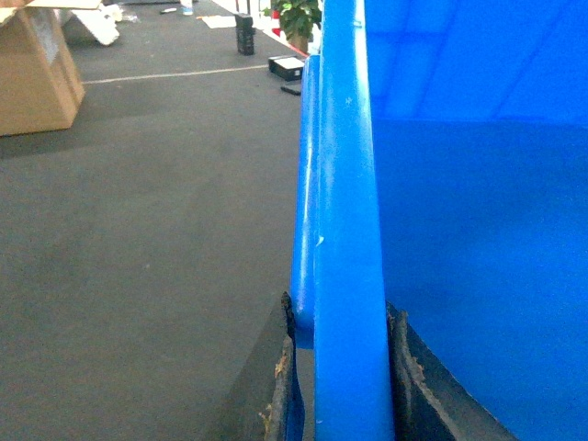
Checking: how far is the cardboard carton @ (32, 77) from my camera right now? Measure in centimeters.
about 81.2 centimeters

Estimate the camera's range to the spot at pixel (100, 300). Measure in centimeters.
about 47.6 centimeters

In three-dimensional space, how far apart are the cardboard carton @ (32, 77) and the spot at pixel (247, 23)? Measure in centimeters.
about 76.8 centimeters

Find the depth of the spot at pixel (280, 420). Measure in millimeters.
about 67 millimeters

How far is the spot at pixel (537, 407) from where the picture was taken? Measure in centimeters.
about 21.3 centimeters

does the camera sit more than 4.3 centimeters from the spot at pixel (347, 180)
yes

